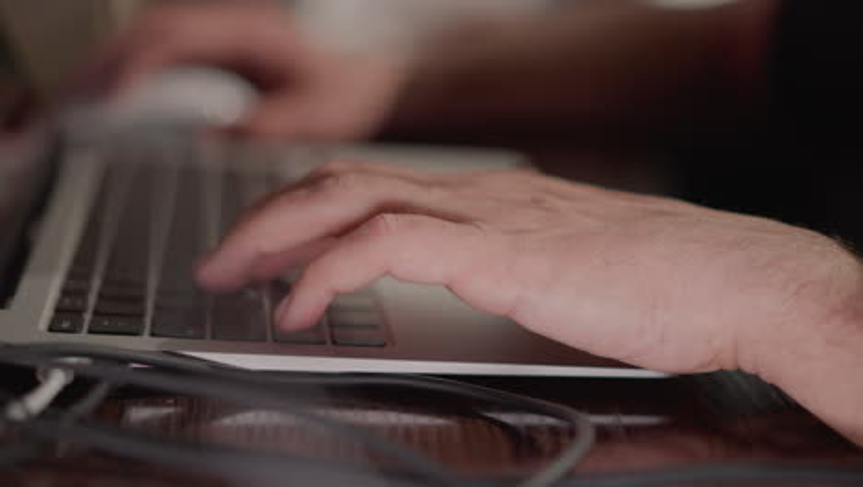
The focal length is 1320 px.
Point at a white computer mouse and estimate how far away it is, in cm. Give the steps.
Position in the image: (166, 104)
Opposite edges: (59, 120), (255, 89)
Apparent span = √((255 − 59)² + (120 − 89)²) = 198 px
Actual span ≈ 10.4 cm
Depth = focal length × actual span / apparent span = 1320 × 10.4 / 198 = 69.3 cm
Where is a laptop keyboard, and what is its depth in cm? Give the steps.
Position in the image: (166, 255)
Opposite edges: (85, 229), (384, 329)
Apparent span = √((384 − 85)² + (329 − 229)²) = 315 px
Actual span ≈ 10.3 cm
Depth = focal length × actual span / apparent span = 1320 × 10.3 / 315 = 43.2 cm
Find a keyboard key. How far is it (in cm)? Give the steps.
Position in the image: (356, 329)
Opposite edges: (329, 320), (384, 334)
Apparent span = √((384 − 329)² + (334 − 320)²) = 57 px
Actual span ≈ 1.7 cm
Depth = focal length × actual span / apparent span = 1320 × 1.7 / 57 = 39.4 cm
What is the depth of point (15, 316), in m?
0.37
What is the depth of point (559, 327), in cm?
38.5
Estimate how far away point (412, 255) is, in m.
0.39
